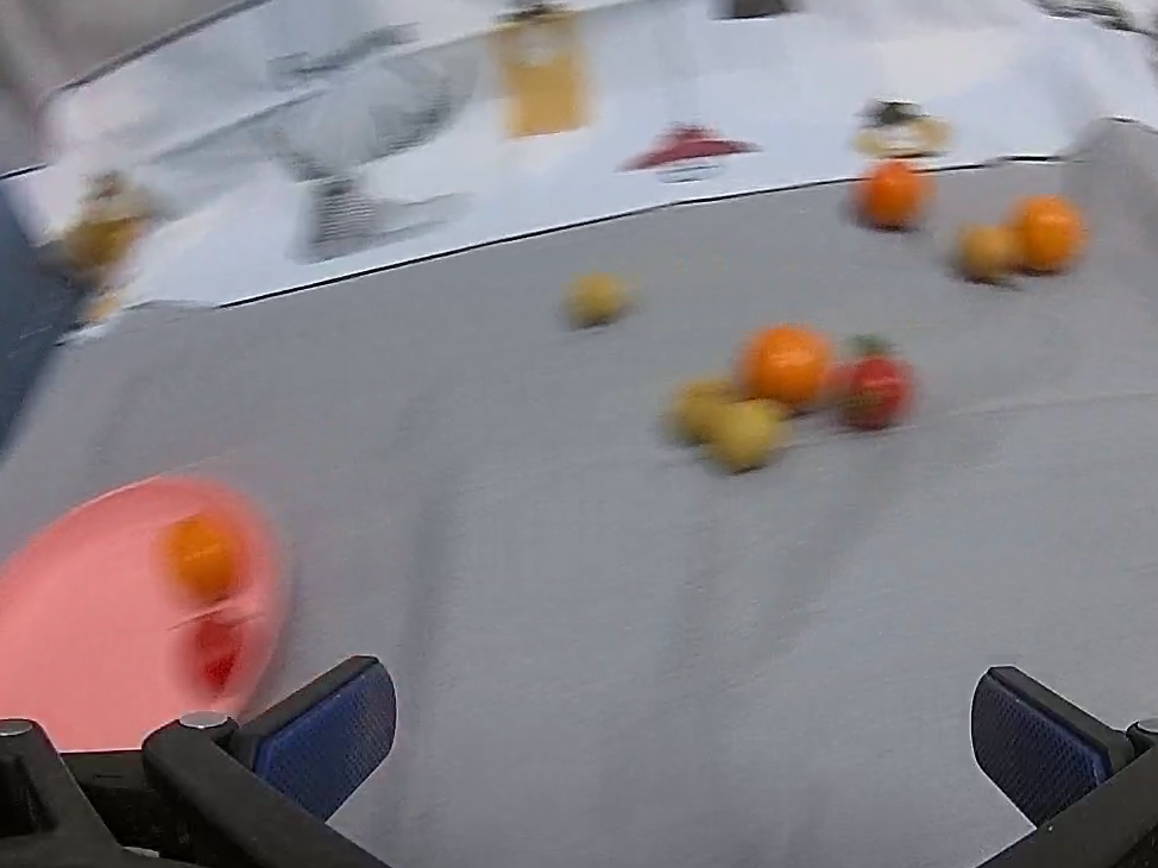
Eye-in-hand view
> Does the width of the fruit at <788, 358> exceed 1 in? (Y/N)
Y
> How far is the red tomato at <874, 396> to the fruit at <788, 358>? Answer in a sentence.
I'd say 1.5 in.
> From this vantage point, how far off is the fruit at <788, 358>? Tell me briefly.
Roughly 14.6 in from the viewpoint.
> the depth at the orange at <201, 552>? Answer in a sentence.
The camera is 13.7 in from the orange at <201, 552>.
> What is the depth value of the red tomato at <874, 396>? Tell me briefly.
Approximately 14.3 in.
